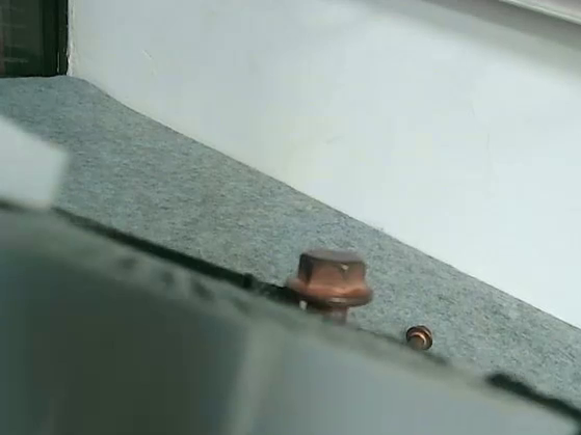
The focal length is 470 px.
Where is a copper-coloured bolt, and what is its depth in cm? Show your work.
Location: (419, 336)
Edges: (405, 337), (431, 337)
Size in pixels = 431 - 405 = 26 px
True size ≈ 2.1 cm
Depth = focal length × true size / size in pixels = 470 × 2.1 / 26 = 38.0 cm
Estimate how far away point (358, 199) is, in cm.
52.1
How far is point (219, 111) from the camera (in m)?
0.575
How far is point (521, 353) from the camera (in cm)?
39.2
